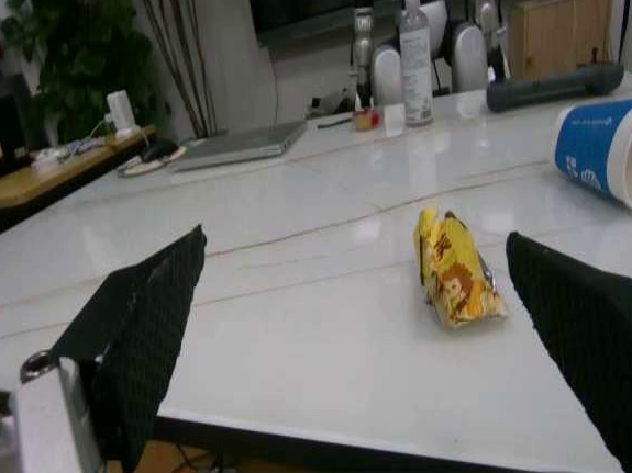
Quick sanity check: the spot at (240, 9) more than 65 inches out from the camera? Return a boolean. True
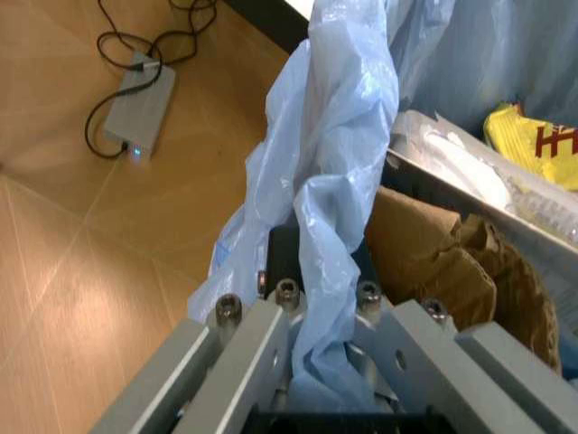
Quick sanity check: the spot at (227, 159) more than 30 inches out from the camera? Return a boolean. True
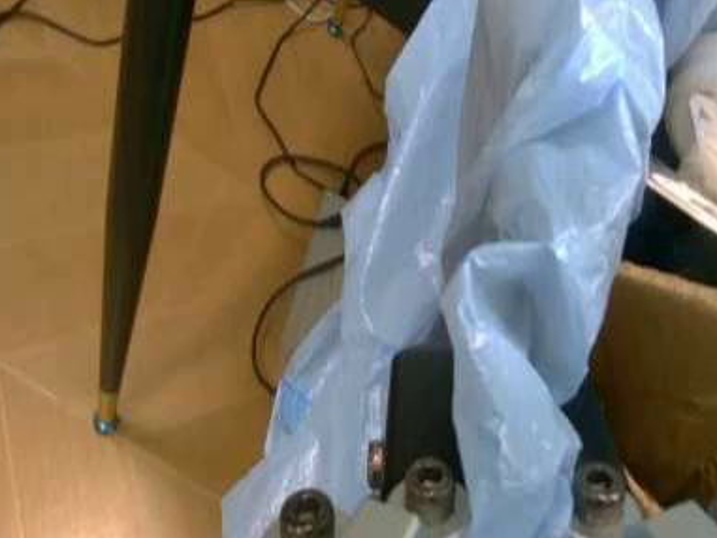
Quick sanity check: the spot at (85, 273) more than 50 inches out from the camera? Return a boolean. False
